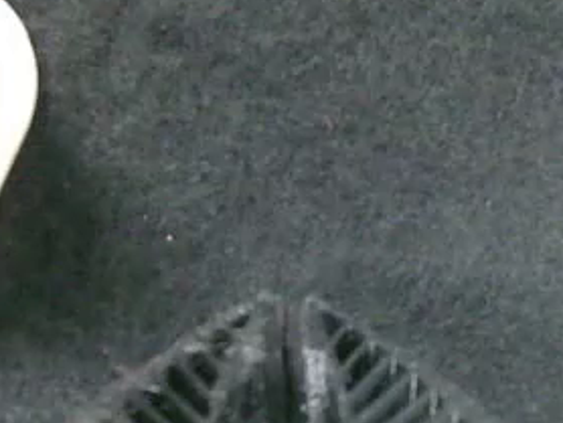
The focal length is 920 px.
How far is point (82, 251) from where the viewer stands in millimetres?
130

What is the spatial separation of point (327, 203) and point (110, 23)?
40 millimetres

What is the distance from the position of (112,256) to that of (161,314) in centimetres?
1.1

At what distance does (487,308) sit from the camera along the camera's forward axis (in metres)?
0.129

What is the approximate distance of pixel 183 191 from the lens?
130mm

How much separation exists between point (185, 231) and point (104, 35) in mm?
30

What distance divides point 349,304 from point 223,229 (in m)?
0.021

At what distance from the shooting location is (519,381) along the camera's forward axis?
0.422ft

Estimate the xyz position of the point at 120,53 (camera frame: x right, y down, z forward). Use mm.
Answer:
(-23, -22, 132)

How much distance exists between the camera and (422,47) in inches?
5.22

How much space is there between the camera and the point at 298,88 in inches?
5.18

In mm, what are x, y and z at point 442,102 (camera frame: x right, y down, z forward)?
(23, -16, 132)

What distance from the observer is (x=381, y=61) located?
0.434ft

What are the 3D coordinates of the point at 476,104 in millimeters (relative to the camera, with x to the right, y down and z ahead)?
(28, -16, 132)

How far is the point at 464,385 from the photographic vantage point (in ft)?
0.420

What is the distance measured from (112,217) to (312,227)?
0.092 feet

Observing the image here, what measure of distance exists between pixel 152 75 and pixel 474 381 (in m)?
0.063

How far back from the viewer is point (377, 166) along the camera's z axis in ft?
0.432
